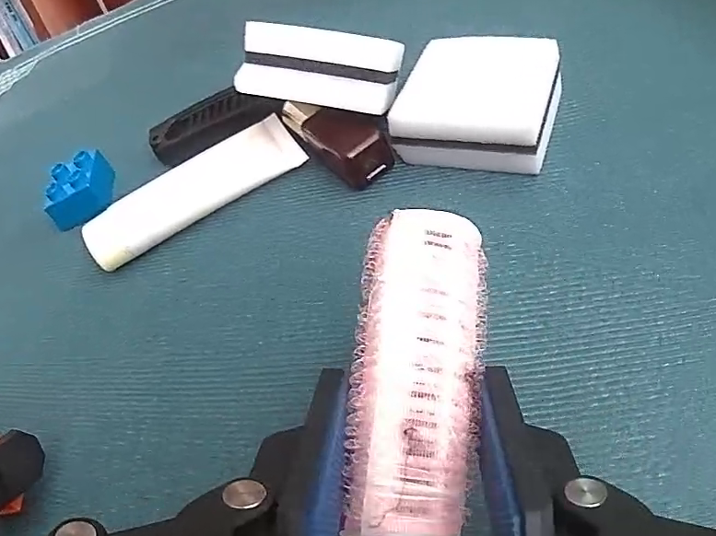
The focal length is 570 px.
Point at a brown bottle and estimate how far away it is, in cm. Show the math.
Position in the image: (348, 147)
Endpoints: (318, 161), (357, 113)
Size in the image = √((357 - 318)² + (161 - 113)²) = 62 px
Physical size ≈ 2.4 cm
Distance = focal length · physical size / size in the image = 570 · 2.4 / 62 = 22.1 cm
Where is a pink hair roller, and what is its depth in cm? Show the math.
Position in the image: (424, 355)
Endpoints: (351, 371), (480, 383)
Size in the image = √((480 - 351)² + (383 - 371)²) = 130 px
Physical size ≈ 2.6 cm
Distance = focal length · physical size / size in the image = 570 · 2.6 / 130 = 11.4 cm
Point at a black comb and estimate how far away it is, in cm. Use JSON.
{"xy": [205, 124], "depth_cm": 24.8}
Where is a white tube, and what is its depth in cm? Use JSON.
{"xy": [192, 203], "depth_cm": 22.0}
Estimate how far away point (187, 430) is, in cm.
16.5
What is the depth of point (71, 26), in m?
1.024
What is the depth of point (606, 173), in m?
0.191
